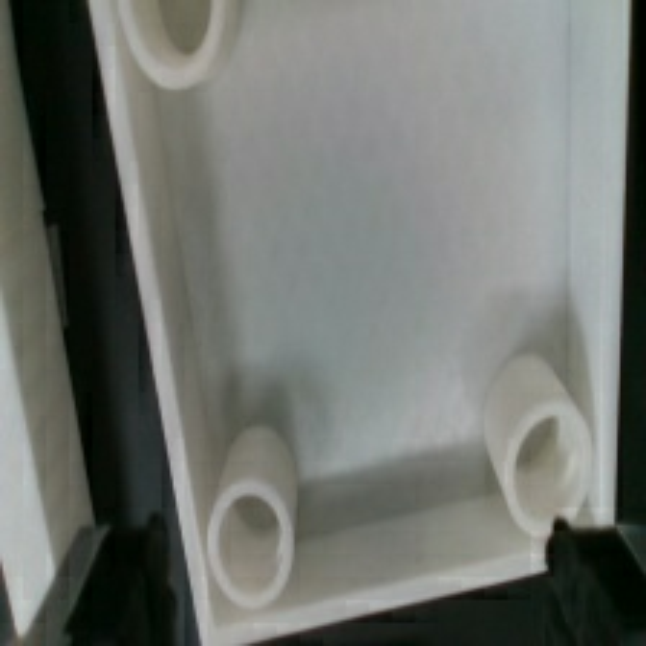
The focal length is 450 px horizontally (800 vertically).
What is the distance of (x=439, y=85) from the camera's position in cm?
16.9

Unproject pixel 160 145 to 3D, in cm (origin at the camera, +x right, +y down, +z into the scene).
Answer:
(-6.1, -3.5, 16.7)

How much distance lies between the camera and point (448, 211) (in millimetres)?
178

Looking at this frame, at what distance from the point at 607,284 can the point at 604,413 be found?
0.028m

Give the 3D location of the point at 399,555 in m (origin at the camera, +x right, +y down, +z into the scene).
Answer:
(0.030, 0.055, 0.189)

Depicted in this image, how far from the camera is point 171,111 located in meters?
0.169

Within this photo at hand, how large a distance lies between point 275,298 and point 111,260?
65 millimetres

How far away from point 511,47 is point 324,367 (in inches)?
3.88

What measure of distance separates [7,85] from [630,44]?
0.226 metres

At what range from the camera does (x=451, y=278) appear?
18.3 cm

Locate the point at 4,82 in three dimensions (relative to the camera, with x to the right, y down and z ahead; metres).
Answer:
(-0.114, -0.047, 0.160)

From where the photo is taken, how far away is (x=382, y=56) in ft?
0.547

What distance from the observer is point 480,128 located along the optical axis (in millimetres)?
172

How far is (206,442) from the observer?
0.637 ft

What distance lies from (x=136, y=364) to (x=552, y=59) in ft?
0.574

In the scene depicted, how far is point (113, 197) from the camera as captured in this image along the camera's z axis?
0.177 m

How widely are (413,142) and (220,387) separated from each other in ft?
0.316

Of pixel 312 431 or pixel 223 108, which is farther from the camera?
pixel 312 431

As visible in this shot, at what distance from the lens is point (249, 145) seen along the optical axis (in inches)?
6.78

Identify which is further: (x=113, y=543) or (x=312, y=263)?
(x=312, y=263)

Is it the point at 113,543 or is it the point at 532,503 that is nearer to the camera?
the point at 113,543
